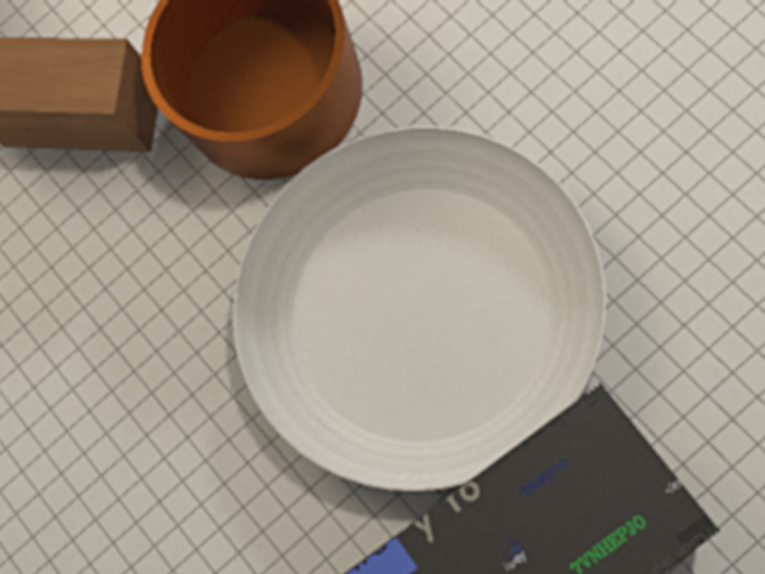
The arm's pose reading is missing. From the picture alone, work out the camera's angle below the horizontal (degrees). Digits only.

72

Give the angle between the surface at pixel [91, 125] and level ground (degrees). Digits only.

90

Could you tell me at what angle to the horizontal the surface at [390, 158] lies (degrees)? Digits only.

40

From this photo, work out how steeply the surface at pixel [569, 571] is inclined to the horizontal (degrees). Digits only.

0

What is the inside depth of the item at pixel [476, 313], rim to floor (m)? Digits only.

0.02

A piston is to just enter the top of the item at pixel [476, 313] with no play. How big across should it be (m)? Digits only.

0.17

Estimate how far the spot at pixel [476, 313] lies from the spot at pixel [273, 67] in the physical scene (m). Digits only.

0.17

